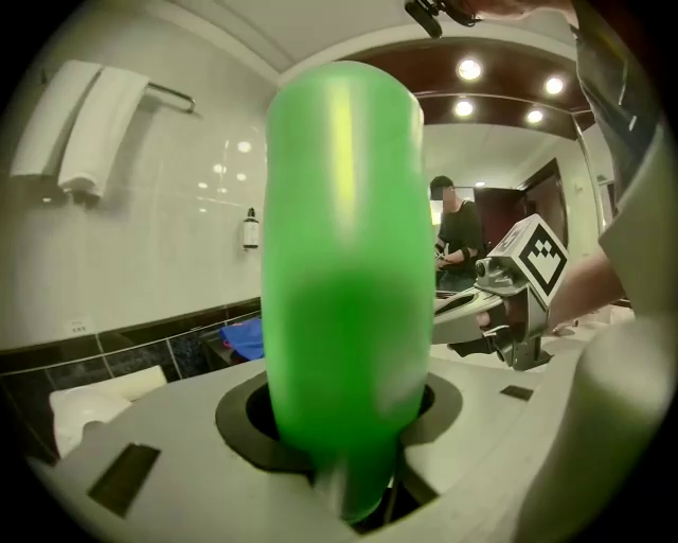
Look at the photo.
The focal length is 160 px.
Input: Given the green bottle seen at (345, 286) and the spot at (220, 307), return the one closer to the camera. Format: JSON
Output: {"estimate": "green bottle seen at (345, 286)"}
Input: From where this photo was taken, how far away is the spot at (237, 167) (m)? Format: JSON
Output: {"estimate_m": 0.549}
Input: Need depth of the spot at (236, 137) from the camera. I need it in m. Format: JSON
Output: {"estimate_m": 0.512}
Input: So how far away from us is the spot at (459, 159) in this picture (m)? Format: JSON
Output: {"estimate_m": 1.405}
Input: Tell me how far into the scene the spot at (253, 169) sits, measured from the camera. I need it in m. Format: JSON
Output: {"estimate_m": 0.618}
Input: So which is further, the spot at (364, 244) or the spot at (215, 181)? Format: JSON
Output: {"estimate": "spot at (215, 181)"}
